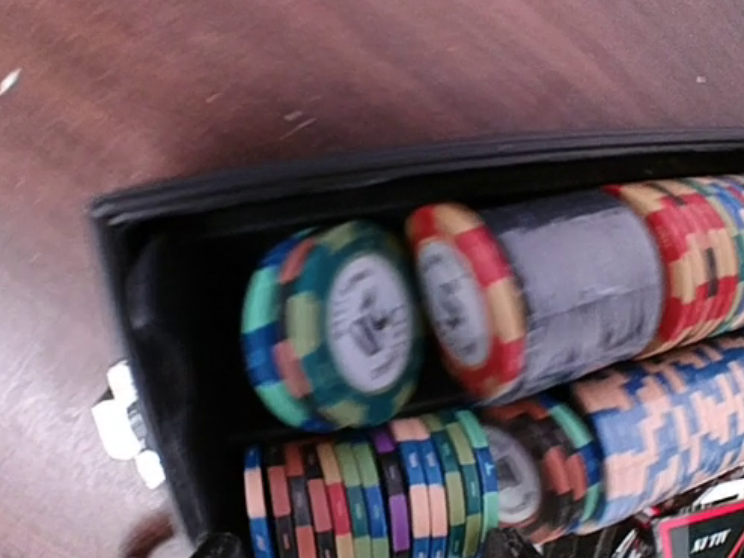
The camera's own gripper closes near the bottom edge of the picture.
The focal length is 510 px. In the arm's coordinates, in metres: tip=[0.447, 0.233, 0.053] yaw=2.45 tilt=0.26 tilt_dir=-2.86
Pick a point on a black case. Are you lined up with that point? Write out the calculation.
Black case: at (184, 242)
Where the gripper would land: (362, 556)
Error right in the image ≈ -0.029 m
Error up in the image ≈ 0.062 m
Image right, in the arm's axes = (cos(yaw), sin(yaw)) = (cos(2.45), sin(2.45)) = (-0.770, 0.638)
Image up, in the arm's axes = (-sin(yaw), cos(yaw)) = (-0.638, -0.770)
Move = error right × image right + error up × image up = -0.029 × (-0.770, 0.638) + 0.062 × (-0.638, -0.770) = (-0.017, -0.066) m
New position = tip + move = (0.447, 0.233) + (-0.017, -0.066) = (0.430, 0.167) m
Length of the move = √((-0.017)² + (-0.066)²) = 0.068 m
Lined up (within 0.02 m)? 0.068 ≥ 0.02, so no
